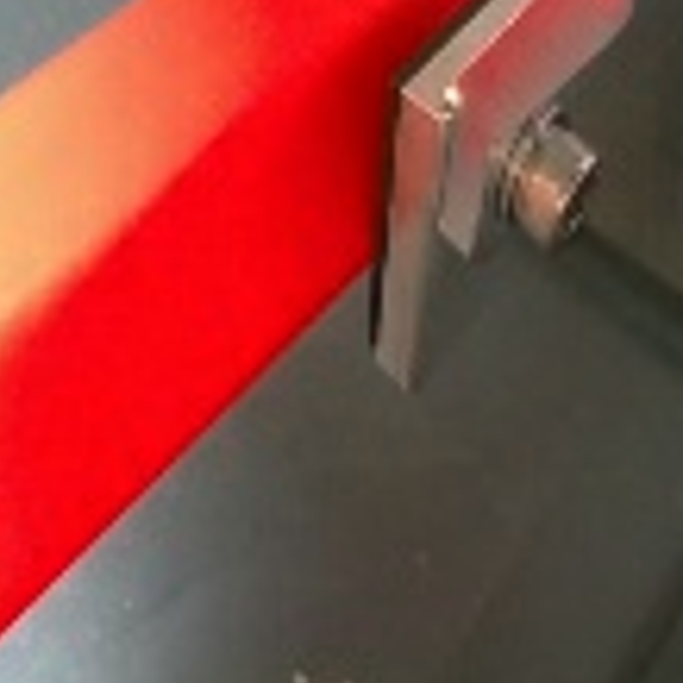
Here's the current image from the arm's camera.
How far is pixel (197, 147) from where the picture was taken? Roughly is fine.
10 centimetres
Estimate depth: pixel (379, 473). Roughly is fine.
21 centimetres
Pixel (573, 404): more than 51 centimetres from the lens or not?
no
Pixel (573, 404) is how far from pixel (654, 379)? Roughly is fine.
2 centimetres
